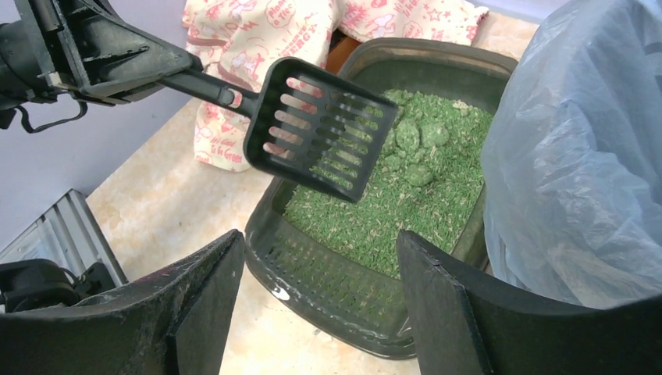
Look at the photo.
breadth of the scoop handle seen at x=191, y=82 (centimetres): 2
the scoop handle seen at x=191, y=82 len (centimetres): 7
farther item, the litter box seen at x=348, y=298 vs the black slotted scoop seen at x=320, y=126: litter box
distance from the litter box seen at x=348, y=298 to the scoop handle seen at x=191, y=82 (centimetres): 24
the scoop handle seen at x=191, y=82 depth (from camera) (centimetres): 28
